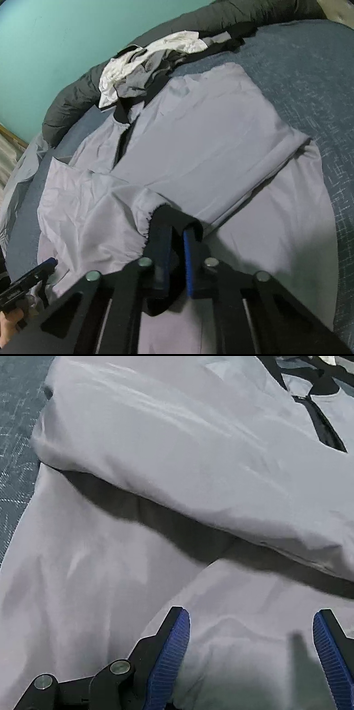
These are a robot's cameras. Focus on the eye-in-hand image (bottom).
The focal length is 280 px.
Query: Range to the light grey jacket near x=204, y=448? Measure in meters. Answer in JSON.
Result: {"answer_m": 0.134}
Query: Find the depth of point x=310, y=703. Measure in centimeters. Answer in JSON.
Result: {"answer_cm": 10.1}
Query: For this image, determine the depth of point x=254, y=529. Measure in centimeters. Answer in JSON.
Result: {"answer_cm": 12.6}
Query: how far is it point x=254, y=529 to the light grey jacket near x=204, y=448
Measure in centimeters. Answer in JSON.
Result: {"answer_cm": 4.7}
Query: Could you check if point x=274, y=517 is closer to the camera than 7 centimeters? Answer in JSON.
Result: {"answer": false}
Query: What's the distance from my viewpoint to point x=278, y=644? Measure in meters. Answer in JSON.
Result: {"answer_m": 0.123}
